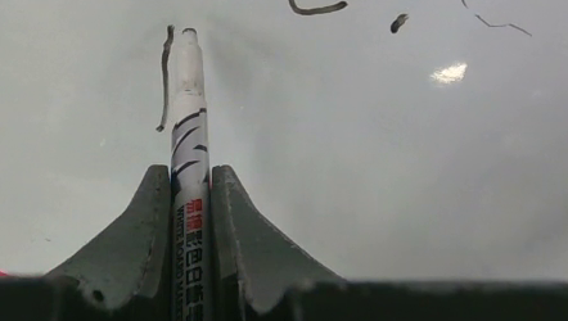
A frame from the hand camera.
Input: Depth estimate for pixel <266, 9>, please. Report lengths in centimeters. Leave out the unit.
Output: 17.9
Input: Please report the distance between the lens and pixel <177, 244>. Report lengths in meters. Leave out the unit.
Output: 0.095
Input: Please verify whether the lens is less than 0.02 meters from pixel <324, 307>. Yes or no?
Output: no
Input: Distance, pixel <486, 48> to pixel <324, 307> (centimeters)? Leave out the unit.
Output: 15.8
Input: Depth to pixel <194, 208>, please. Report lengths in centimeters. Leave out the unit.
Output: 10.8
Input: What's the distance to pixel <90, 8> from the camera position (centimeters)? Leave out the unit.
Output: 19.3
